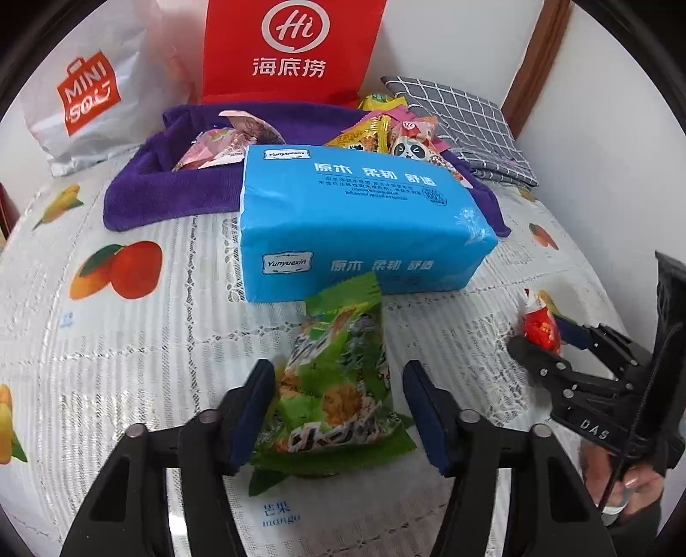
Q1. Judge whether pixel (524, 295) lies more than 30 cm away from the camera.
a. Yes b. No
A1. b.

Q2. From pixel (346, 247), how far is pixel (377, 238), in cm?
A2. 1.6 cm.

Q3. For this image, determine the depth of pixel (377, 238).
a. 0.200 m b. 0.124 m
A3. b.

